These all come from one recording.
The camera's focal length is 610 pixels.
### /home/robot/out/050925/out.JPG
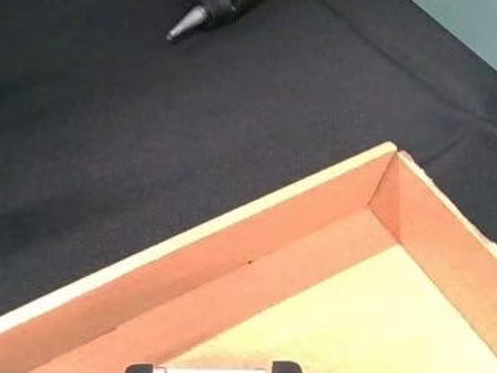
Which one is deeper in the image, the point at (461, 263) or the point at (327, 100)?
The point at (327, 100) is deeper.
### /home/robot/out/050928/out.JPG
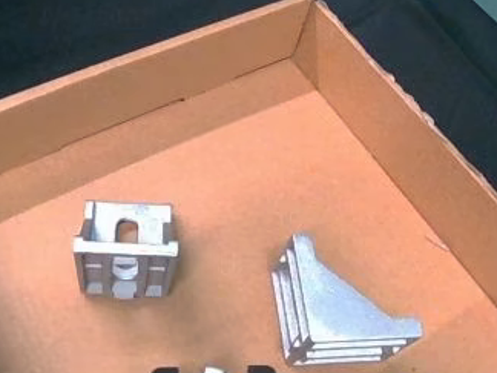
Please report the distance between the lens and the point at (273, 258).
It's about 25.7 centimetres away.
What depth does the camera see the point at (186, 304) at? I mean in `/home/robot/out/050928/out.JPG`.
Maybe 23.8 centimetres.
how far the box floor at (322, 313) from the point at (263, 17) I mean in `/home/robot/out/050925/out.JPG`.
Just about 18.6 centimetres.
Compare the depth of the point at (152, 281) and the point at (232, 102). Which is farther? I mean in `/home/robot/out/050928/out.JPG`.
My answer is the point at (232, 102).
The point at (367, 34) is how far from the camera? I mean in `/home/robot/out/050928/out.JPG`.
That's 33.6 centimetres.
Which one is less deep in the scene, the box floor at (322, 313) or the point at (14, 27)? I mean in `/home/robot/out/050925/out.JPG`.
The box floor at (322, 313).
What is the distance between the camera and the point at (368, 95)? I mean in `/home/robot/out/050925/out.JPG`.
It's 33.3 centimetres away.
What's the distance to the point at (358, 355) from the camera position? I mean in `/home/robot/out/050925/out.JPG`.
It's about 24.7 centimetres away.
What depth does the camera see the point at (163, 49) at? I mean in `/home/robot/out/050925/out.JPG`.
About 33.1 centimetres from the camera.
